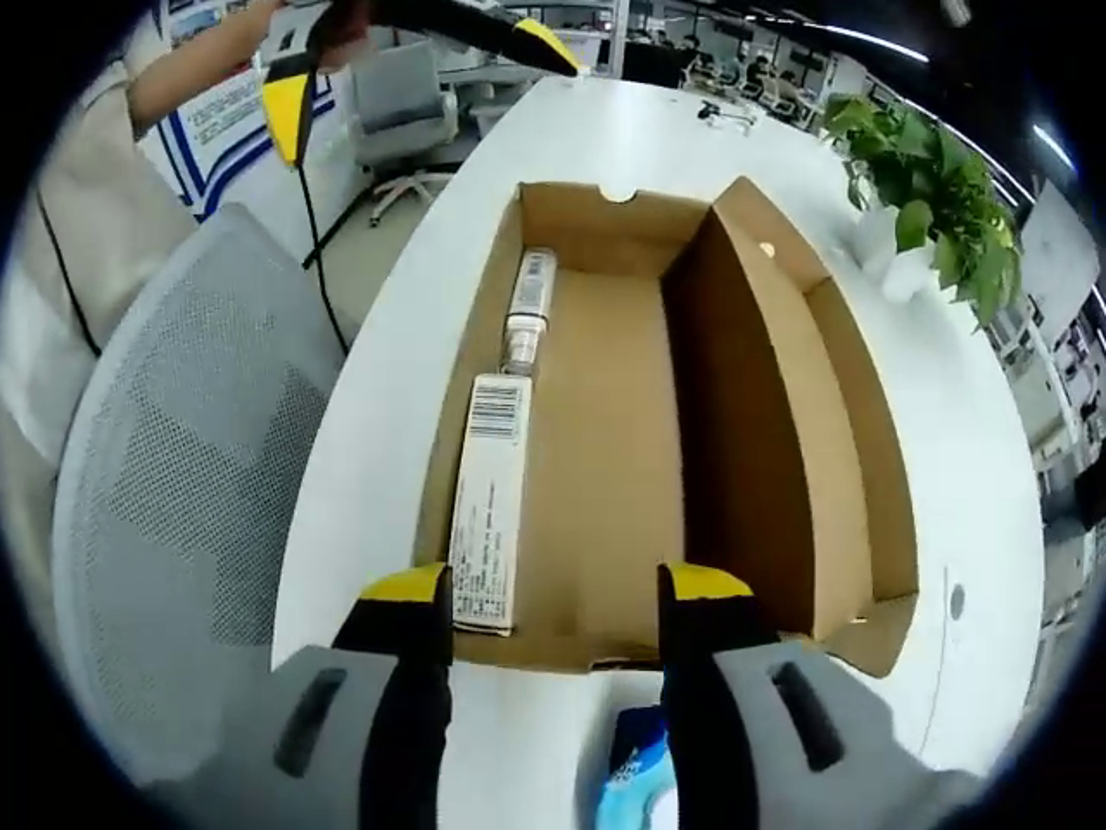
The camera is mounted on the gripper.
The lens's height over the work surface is 21.1 centimeters.
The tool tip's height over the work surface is 7.3 centimeters.
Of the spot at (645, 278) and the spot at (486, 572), the spot at (486, 572) is higher.
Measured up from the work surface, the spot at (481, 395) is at 6.5 centimeters.
